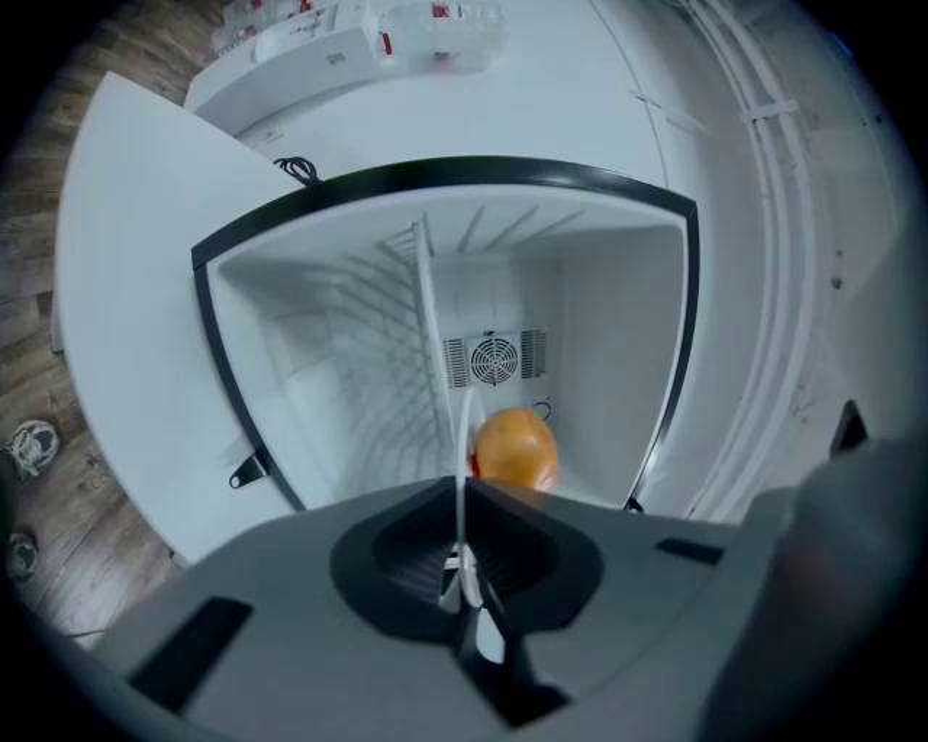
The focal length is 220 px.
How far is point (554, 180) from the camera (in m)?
0.110
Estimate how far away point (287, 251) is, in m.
0.134
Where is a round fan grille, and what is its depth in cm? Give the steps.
Position in the image: (495, 360)
Edge pixels: (494, 338), (494, 384)
Apparent size = 384 - 338 = 46 px
Physical size: about 8.2 cm
Depth = focal length * physical size / apparent size = 220 * 8.2 / 46 = 39.2 cm
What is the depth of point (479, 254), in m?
0.300
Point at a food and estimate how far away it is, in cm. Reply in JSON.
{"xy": [516, 449], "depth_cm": 14.3}
